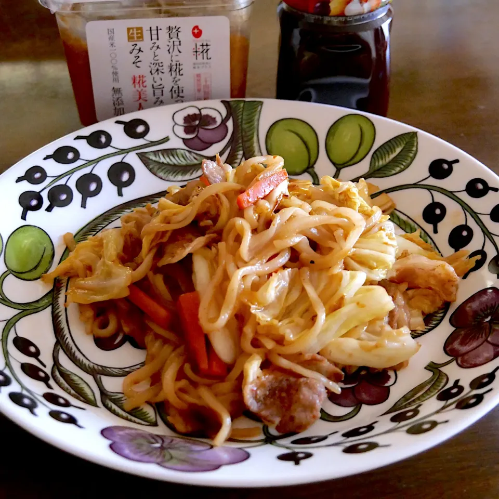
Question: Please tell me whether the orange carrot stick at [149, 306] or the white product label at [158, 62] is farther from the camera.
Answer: The white product label lies farther out.

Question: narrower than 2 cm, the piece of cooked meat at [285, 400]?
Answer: No.

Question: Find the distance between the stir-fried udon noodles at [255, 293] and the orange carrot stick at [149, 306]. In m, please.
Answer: Estimated: 0.052 m.

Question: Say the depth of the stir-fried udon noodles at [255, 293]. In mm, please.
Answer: Approximately 320 mm.

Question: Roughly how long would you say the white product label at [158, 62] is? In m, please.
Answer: I'd put the white product label at [158, 62] at 0.078 m.

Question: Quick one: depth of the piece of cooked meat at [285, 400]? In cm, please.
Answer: Around 30.0 cm.

